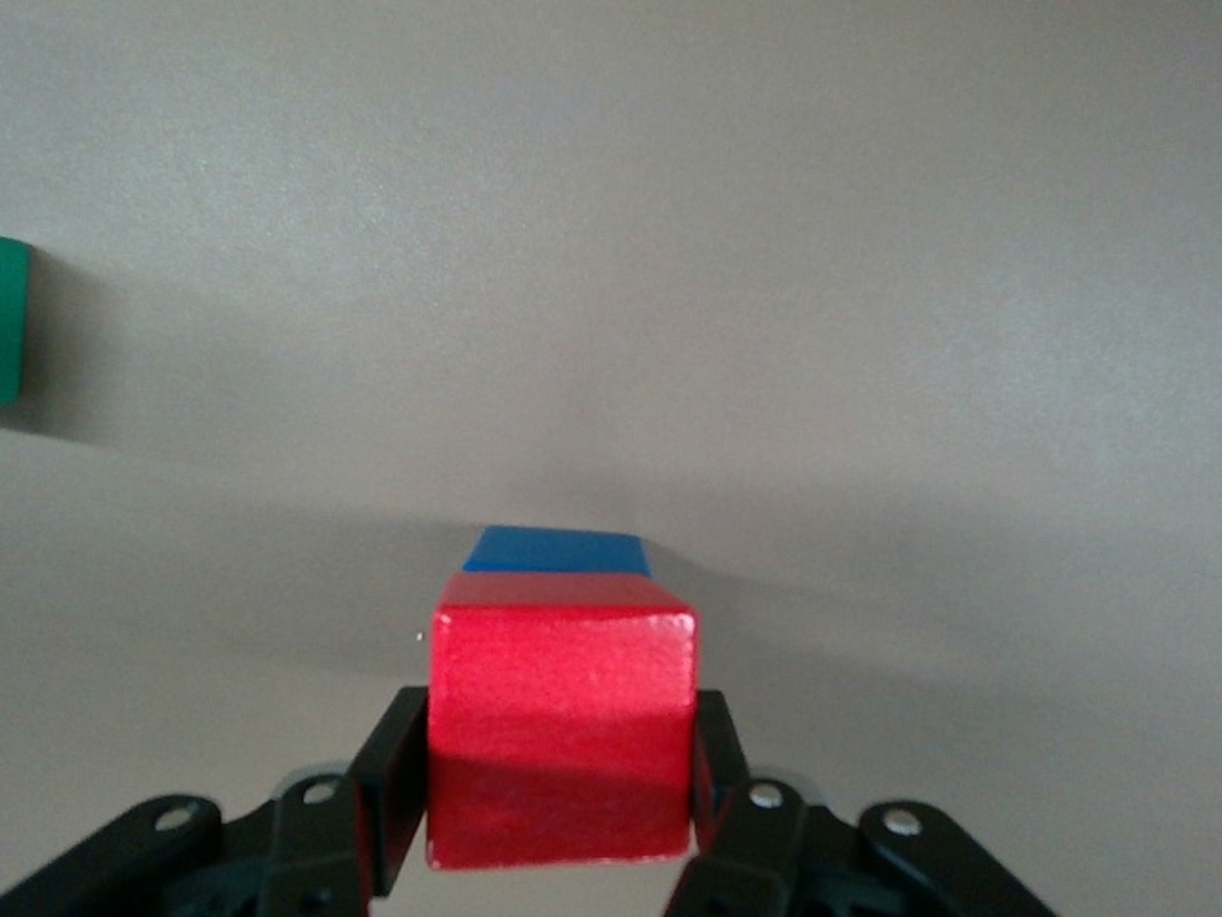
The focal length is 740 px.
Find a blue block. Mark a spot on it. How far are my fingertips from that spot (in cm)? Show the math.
Where the fingertips would meet: at (567, 730), depth ≈ 16.4 cm
Blue block: at (552, 553), depth ≈ 20.8 cm
Forward = object depth − fingertip depth = 20.8 − 16.4 = 4.4 cm
Right of the fingertips ≈ -0.7 cm
Down from the fingertips ≈ -3.4 cm
Total distance = √(forward² + right² + down²) = √(4.4² + (-0.7)² + (-3.4)²) = 5.6 cm
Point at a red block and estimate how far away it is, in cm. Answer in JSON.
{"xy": [560, 717], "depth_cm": 13.9}
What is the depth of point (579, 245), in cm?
22.2
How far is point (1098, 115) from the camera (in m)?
0.222
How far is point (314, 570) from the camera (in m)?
0.231
